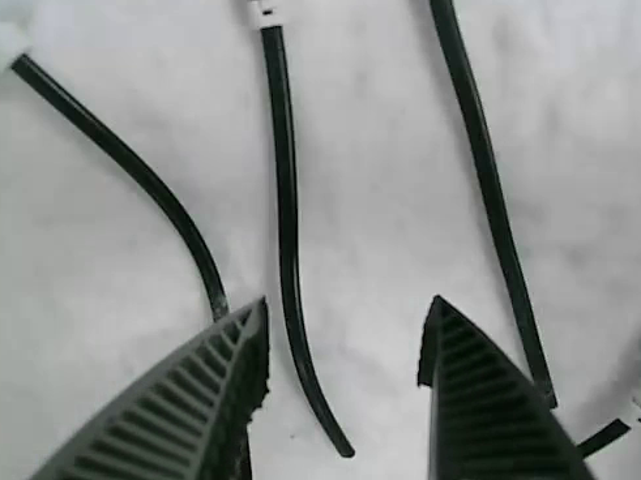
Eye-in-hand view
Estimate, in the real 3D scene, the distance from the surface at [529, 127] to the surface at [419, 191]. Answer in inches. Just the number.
1.1
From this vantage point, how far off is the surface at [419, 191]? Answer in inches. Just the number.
5.8
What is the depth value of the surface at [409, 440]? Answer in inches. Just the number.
7.2
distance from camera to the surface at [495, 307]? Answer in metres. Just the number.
0.163
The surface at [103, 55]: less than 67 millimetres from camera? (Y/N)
N
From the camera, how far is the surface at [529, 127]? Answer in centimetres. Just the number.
14.1
